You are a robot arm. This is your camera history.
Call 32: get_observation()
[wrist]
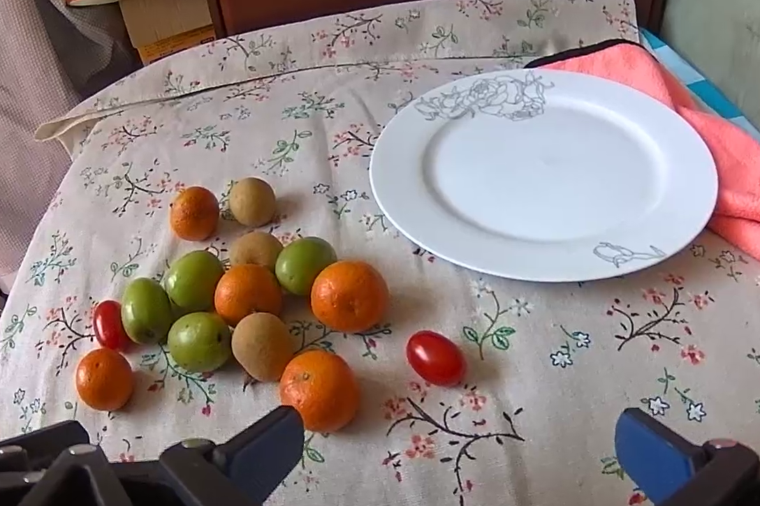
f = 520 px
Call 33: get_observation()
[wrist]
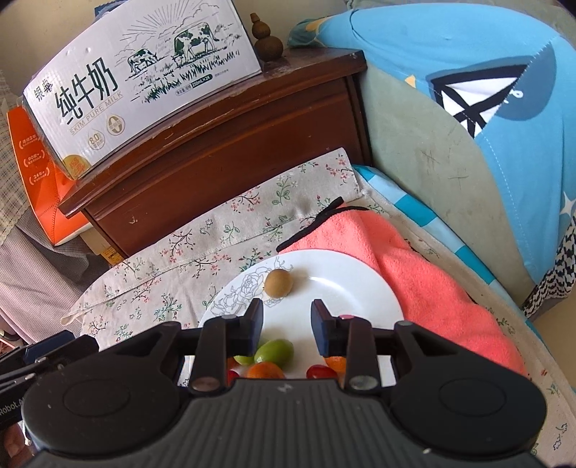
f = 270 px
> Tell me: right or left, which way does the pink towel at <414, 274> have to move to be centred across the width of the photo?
left
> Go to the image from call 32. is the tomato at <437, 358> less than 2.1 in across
yes
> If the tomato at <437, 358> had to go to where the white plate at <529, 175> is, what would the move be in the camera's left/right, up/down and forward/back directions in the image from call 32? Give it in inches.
2.0 in right / 3.7 in up / 3.4 in forward
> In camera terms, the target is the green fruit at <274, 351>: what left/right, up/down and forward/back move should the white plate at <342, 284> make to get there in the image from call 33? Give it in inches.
2.4 in left / 1.9 in down / 1.5 in back
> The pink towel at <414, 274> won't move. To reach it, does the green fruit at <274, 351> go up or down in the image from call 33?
up
